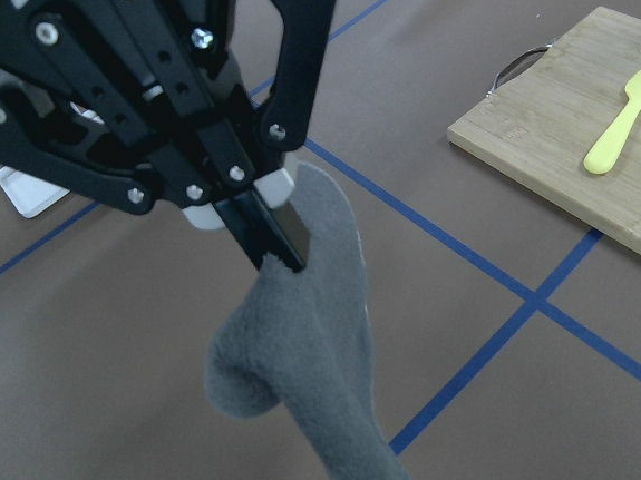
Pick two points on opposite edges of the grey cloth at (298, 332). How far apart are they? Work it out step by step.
True size ≈ 6.9 cm
Edge pixels: (210, 351), (367, 319)
Size in pixels = √((367 - 210)² + (351 - 319)²) = 160 px
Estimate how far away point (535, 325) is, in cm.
37.6
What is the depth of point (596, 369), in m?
0.348
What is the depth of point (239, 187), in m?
0.169
